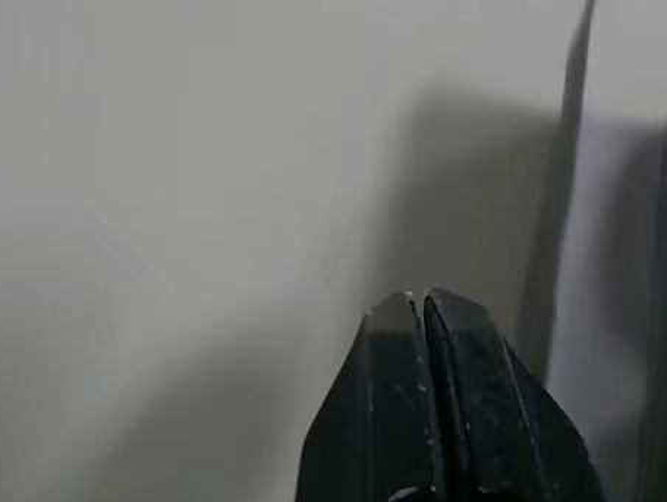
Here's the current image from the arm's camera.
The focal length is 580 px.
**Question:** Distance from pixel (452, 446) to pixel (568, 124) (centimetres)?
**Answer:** 12

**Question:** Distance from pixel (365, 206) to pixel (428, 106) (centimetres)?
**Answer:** 4

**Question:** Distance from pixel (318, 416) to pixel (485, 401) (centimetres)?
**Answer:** 2

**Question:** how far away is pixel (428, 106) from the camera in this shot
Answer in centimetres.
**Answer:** 16

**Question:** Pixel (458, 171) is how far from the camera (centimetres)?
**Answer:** 15

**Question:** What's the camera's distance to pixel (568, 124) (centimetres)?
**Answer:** 15

